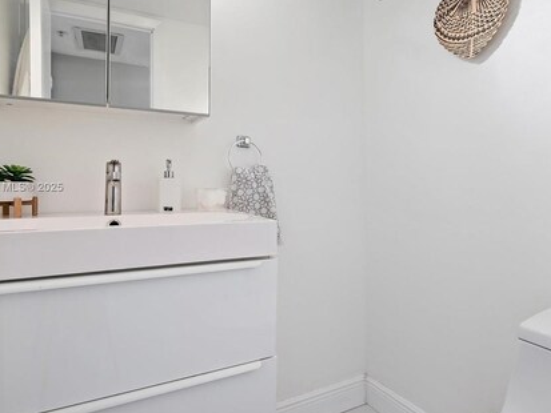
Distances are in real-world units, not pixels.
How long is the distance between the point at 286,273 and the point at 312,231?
0.77 ft

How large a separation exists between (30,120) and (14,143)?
9cm

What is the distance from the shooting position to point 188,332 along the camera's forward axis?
1187 mm

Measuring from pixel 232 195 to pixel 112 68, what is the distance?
63 cm

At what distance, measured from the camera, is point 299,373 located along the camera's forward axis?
6.17 ft

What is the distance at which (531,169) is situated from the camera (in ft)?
4.06

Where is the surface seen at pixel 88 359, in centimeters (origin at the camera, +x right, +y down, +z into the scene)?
(-46, 38, 108)

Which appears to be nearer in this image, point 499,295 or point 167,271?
point 167,271

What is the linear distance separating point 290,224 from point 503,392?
1.05 m

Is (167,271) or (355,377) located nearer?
(167,271)

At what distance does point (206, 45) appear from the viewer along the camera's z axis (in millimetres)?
1580

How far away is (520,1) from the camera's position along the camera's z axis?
123 centimetres

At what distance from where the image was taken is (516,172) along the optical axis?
1.28 meters

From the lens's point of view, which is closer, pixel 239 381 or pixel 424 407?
pixel 239 381

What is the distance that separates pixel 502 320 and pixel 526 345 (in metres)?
0.33

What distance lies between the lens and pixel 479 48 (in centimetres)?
135

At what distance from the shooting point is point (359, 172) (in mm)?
2013

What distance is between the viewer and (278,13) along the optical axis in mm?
1793

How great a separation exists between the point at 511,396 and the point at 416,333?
25.6 inches

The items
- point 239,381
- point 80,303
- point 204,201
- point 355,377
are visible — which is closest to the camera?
point 80,303

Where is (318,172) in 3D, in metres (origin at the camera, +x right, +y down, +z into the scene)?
(0.21, -0.17, 1.90)

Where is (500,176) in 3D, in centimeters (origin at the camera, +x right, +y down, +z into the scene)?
(81, -11, 134)

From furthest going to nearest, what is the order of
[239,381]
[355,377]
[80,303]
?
1. [355,377]
2. [239,381]
3. [80,303]
